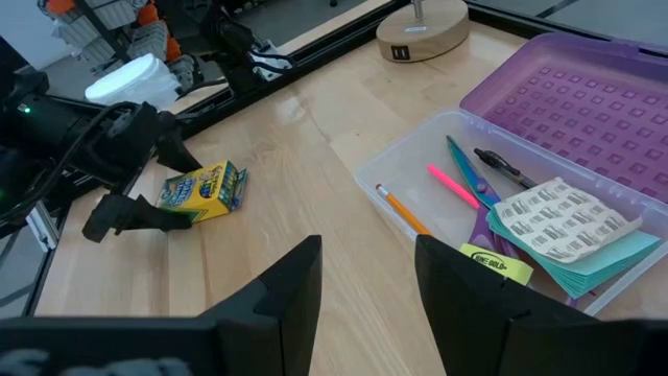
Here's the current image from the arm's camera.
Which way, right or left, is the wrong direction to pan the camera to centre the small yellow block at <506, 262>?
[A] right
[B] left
B

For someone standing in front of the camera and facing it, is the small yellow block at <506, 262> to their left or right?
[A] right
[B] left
B

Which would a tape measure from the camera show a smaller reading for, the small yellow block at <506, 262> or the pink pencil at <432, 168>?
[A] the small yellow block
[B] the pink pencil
A

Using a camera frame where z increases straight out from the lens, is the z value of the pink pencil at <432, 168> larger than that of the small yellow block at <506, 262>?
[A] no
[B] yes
B

